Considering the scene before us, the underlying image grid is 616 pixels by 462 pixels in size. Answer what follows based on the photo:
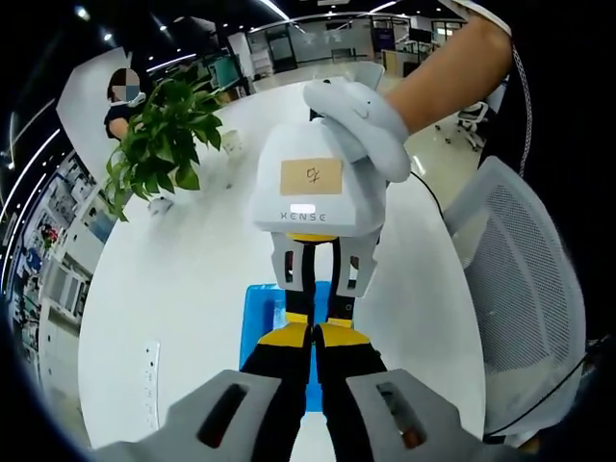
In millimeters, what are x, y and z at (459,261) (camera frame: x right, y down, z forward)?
(250, 50, 278)

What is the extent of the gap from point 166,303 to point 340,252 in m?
0.402

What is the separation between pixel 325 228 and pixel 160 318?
43.9 cm

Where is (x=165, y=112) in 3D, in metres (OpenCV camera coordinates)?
(-0.335, -0.272, 0.311)

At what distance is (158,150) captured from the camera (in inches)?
11.71

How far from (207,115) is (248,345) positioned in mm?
454

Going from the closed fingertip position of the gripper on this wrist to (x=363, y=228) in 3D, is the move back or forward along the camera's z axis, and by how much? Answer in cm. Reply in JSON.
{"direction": "back", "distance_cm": 3.0}

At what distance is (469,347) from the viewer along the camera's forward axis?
0.634ft

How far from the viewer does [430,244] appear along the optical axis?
308 millimetres

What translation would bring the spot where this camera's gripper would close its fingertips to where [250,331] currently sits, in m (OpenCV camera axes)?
(-0.086, 0.076, 0.126)

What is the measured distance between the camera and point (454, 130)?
1.791 meters

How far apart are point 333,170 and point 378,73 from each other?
3.033 ft

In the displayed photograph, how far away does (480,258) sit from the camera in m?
0.286

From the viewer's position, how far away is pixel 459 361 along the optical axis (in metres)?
0.187

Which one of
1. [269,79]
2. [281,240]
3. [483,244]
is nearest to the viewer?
[281,240]

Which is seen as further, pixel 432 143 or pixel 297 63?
pixel 297 63

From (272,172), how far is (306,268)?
0.100m

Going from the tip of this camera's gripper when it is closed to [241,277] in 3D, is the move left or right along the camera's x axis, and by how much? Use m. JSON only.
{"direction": "left", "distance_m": 0.131}

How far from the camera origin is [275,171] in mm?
83

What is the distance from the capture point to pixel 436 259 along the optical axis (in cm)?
29.1

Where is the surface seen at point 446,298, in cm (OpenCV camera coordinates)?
(20.4, 10.2, 24.9)

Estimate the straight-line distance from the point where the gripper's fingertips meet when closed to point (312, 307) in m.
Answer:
0.054

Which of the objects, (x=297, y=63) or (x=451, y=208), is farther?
(x=297, y=63)

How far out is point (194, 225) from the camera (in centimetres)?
45.2

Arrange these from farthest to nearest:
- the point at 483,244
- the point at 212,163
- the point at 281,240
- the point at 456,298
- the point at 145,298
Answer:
1. the point at 212,163
2. the point at 145,298
3. the point at 483,244
4. the point at 456,298
5. the point at 281,240

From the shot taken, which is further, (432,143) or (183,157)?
(432,143)
